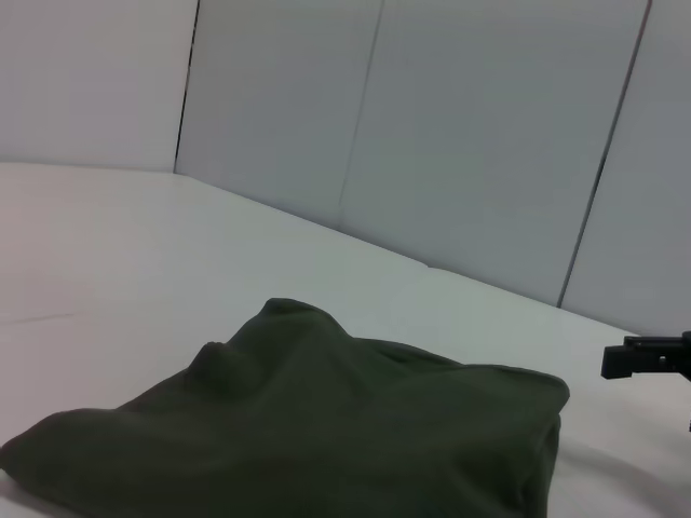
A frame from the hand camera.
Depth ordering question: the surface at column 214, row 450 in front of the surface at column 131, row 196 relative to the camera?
yep

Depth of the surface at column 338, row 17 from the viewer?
1.061 m

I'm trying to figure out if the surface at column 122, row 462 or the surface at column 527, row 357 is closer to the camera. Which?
the surface at column 122, row 462

